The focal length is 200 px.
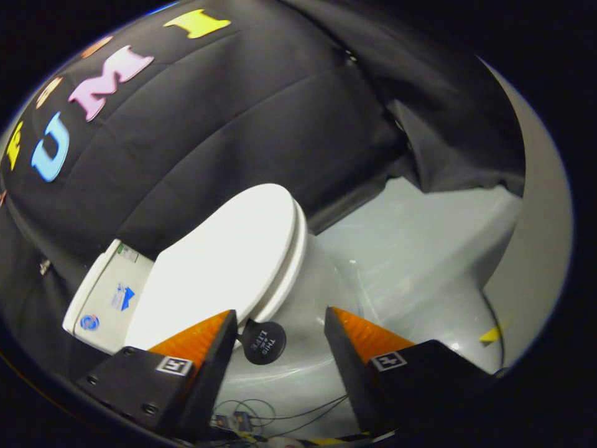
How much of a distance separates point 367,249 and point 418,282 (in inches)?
8.51

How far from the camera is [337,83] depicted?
1.853ft

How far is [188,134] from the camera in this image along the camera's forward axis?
1.737ft

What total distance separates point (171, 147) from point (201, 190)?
0.695 feet

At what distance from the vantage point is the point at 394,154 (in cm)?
80.3

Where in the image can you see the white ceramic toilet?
(313, 292)

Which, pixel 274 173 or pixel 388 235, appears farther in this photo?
pixel 274 173

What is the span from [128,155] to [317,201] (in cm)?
75.2

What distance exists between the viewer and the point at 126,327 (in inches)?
10.88

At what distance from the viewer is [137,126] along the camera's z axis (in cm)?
44.0

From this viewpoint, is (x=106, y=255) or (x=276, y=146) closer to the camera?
(x=106, y=255)

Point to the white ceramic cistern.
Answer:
(107, 298)

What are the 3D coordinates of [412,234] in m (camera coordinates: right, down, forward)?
(0.368, 0.033, 0.582)

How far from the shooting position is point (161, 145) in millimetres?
515

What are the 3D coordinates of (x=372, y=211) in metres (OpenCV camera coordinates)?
(0.291, -0.059, 0.761)

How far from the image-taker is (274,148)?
25.60 inches

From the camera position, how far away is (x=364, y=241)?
66.7 cm

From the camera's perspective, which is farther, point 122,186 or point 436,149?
point 436,149

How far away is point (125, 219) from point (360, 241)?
2.933 ft
